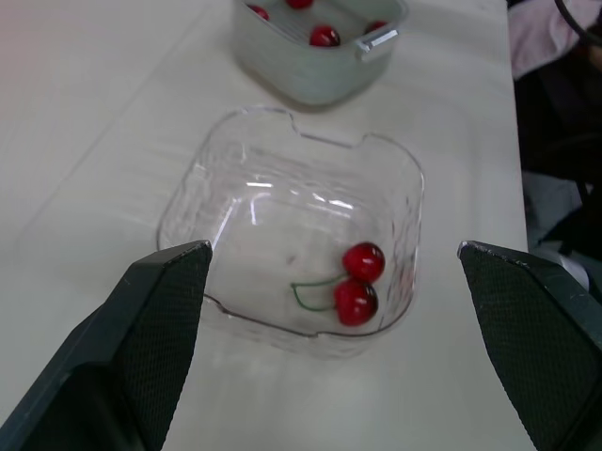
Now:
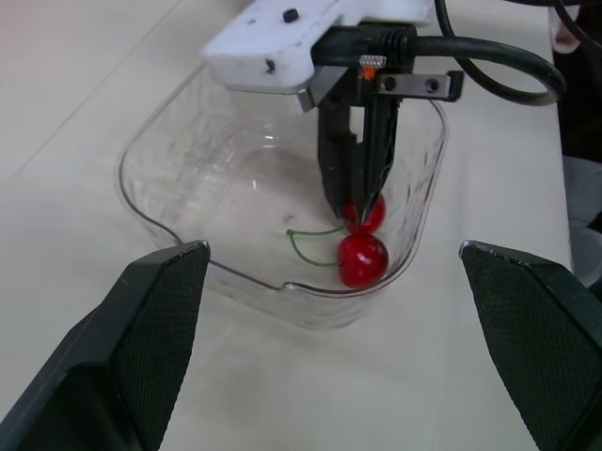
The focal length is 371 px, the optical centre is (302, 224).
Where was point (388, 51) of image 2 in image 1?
moved
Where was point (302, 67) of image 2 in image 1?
moved
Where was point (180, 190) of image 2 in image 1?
[191, 236]
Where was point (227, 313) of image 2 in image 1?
[241, 350]
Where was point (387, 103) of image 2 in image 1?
moved
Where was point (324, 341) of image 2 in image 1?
[326, 372]
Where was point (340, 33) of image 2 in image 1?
moved
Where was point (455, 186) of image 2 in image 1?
[434, 225]
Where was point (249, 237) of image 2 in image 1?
[256, 278]
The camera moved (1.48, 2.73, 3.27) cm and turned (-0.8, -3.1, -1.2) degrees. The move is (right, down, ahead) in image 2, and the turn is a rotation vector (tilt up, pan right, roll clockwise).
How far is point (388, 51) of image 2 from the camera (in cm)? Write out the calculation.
In image 1: it moved, so can't triangulate
Depth by eye ~ 12.7 cm
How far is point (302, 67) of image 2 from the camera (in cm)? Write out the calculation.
In image 1: it moved, so can't triangulate
Depth by eye ~ 12.1 cm
